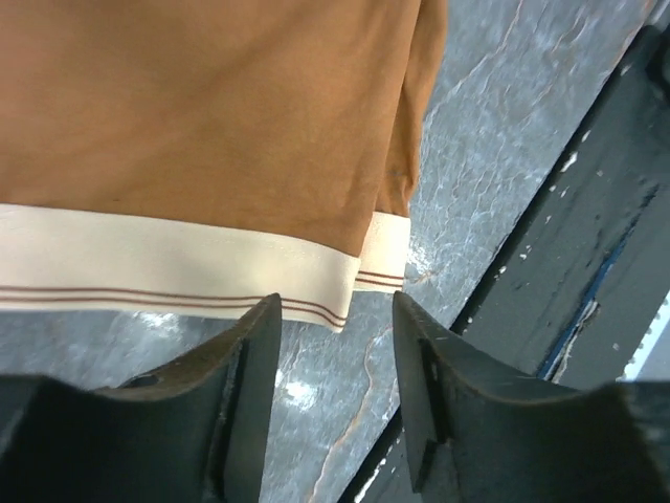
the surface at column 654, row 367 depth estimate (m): 0.258
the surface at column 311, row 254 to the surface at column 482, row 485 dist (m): 0.127
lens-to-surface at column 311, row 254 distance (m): 0.180
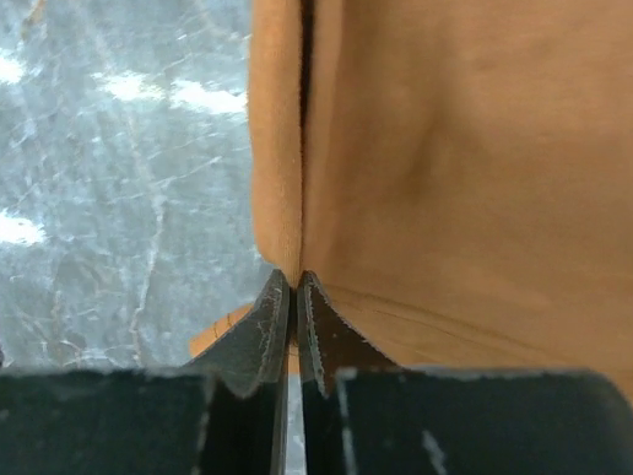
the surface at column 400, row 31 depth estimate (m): 0.135
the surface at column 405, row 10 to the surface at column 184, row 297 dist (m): 0.130
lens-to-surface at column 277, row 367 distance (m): 0.080
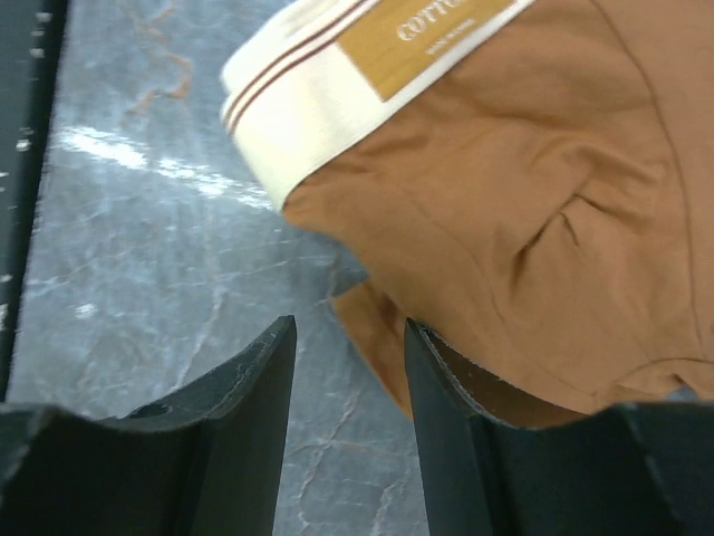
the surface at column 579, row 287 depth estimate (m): 0.161
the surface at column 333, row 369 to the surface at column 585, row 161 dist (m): 0.127
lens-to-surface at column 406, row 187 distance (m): 0.140
